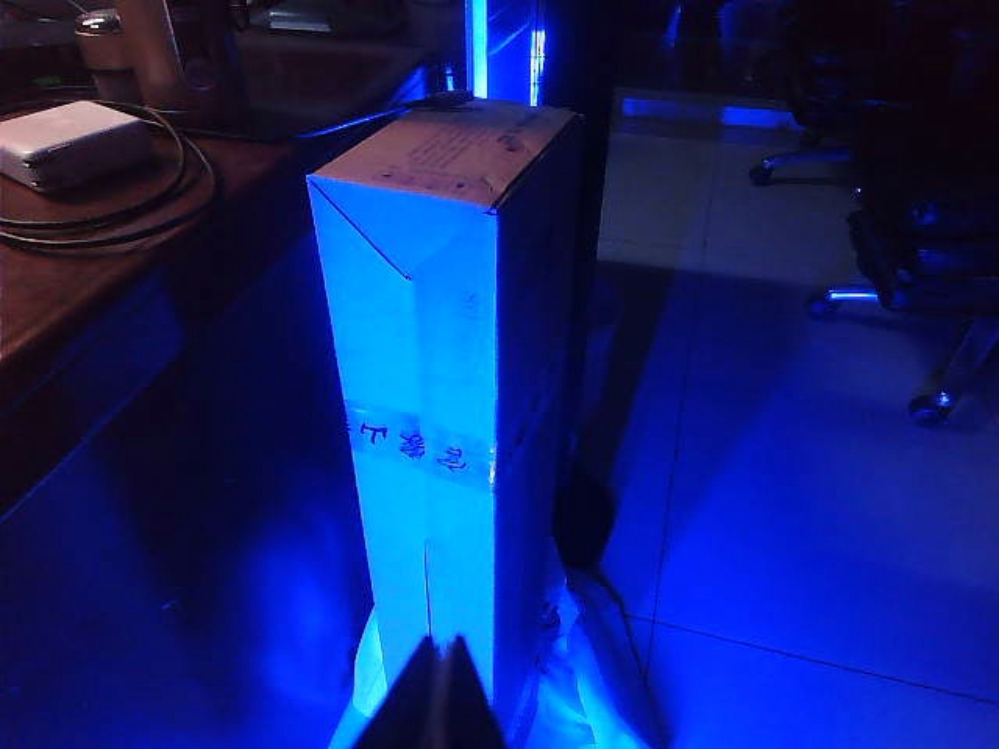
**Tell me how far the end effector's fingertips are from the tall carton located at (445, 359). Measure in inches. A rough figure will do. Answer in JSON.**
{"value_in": 14}

